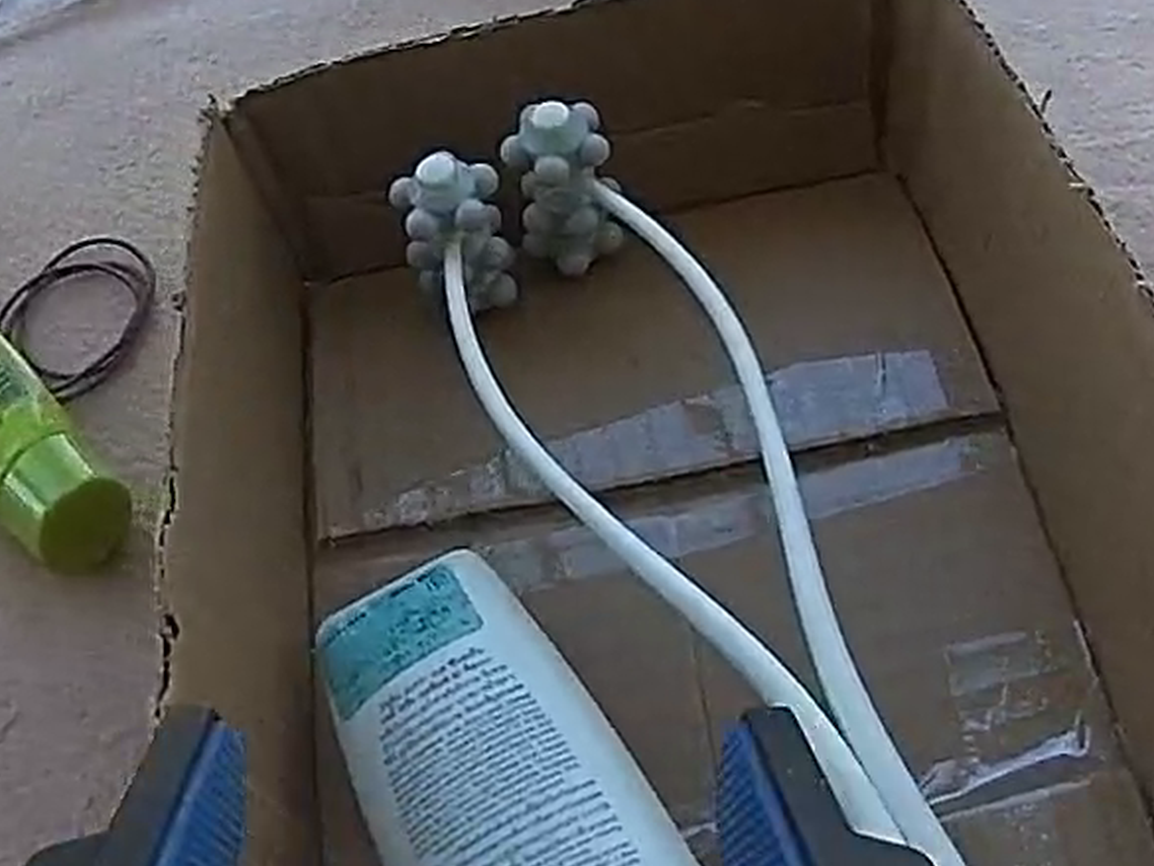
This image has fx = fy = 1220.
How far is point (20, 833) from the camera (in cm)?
24.4
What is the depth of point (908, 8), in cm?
25.4
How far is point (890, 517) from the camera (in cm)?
24.0
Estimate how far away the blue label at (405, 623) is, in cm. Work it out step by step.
Real size ~ 3.0 cm
Edge pixels: (326, 680), (460, 586)
Size in the image = sqrt((460 - 326)**2 + (680 - 586)**2) = 164 px
Distance = focal length * real size / size in the image = 1220 * 3.0 / 164 = 22.3 cm
